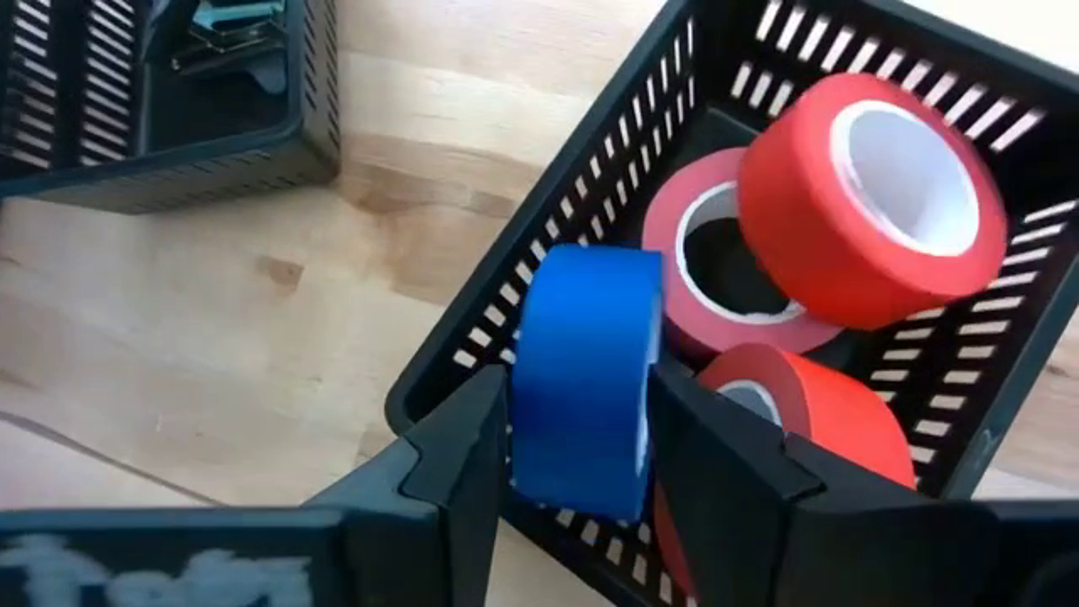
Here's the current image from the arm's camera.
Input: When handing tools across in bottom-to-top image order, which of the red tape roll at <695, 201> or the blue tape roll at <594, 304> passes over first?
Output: the blue tape roll
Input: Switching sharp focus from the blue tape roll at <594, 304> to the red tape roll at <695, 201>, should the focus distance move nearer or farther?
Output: farther
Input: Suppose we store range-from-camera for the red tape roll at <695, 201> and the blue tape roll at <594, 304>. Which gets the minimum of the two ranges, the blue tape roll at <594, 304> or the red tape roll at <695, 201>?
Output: the blue tape roll
